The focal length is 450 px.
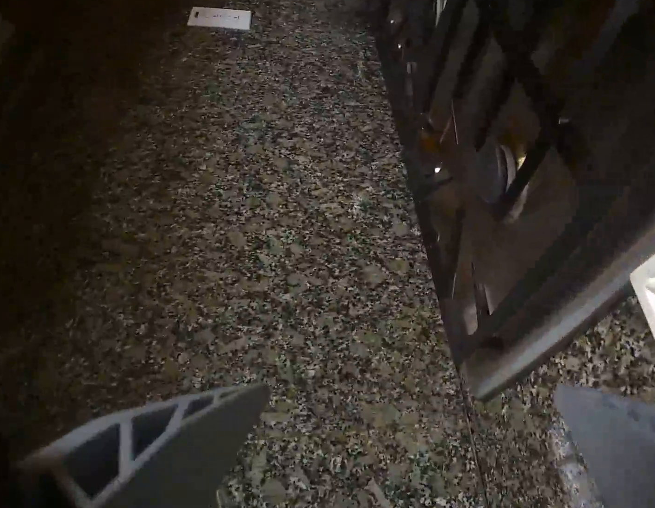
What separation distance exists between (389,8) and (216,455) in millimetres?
735

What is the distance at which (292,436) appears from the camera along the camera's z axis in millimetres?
425

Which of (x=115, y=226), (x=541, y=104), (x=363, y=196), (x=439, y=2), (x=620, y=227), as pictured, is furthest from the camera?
(x=363, y=196)

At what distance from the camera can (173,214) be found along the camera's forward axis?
1.860 feet

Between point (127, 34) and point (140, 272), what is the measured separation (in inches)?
19.86

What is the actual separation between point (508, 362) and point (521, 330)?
0.038 metres

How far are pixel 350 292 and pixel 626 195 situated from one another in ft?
1.152

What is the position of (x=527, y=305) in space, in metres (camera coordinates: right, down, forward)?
(0.141, 0.036, 0.302)

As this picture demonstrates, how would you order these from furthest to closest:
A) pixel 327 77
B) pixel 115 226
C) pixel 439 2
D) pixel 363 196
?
pixel 327 77, pixel 363 196, pixel 115 226, pixel 439 2

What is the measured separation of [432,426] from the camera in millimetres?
442

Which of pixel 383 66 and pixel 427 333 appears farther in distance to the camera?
pixel 383 66

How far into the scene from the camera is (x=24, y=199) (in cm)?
55.6

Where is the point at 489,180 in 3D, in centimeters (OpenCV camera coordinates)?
(13.2, -6.2, 35.9)

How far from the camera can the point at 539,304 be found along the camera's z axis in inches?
12.00

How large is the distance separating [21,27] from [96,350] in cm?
60.0

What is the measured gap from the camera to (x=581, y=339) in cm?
27.5

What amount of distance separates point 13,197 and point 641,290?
0.658 m

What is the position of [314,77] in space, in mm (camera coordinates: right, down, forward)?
(-27, -300, 771)

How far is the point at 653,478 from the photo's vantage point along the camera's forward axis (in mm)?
64

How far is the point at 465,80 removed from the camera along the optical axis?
40.4 centimetres

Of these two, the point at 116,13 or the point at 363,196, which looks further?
the point at 116,13

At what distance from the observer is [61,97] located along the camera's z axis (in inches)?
26.44

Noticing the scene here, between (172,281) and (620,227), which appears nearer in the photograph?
(620,227)
